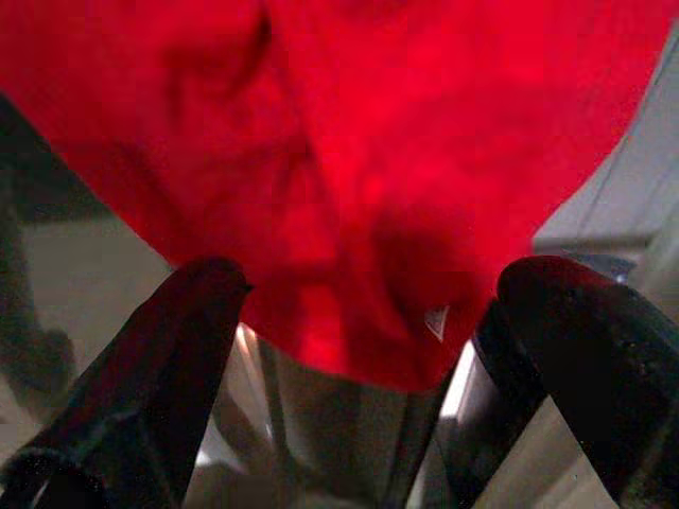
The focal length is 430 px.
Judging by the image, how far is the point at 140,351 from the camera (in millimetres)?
62

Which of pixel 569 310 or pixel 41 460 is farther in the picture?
pixel 569 310

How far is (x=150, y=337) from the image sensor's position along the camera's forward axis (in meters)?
0.07

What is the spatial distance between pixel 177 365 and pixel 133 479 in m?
0.02

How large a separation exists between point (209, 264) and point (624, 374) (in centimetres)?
7.7

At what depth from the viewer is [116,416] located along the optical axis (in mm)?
55

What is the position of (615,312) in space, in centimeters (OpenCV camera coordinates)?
(4.5, 1.0, 6.9)

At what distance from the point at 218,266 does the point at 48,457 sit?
0.05 meters

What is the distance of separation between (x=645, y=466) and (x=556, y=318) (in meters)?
0.03

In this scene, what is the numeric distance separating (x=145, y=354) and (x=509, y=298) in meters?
0.08

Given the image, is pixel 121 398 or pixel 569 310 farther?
pixel 569 310

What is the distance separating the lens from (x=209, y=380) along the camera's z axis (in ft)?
0.27

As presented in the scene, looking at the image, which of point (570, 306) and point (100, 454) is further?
point (570, 306)

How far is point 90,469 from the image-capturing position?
0.174 ft

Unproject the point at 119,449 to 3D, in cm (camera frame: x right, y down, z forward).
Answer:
(-2.8, 2.6, 5.5)

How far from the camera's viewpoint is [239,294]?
9.9 cm

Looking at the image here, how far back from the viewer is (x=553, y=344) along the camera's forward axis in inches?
3.31

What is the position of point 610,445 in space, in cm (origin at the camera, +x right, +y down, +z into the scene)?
(4.3, 3.1, 6.9)

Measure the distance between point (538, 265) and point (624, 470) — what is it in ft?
0.13

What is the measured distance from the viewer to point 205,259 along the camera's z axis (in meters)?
0.09

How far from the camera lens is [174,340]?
0.07 m
